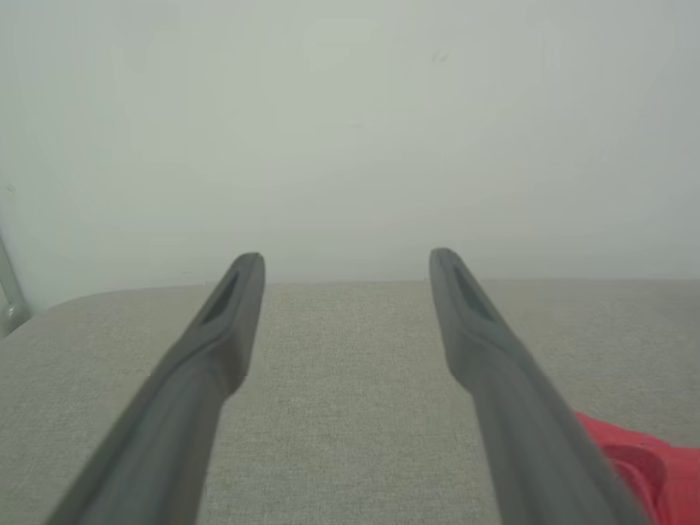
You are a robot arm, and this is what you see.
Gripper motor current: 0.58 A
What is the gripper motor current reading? 0.58 A
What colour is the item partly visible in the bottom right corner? The item in the bottom right corner is red.
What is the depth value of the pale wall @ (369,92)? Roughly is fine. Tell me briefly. Depth: 0.56 m.
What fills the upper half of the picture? a plain, pale wall
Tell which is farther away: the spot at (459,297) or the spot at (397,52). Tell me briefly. I think the spot at (397,52).
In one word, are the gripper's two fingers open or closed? Open
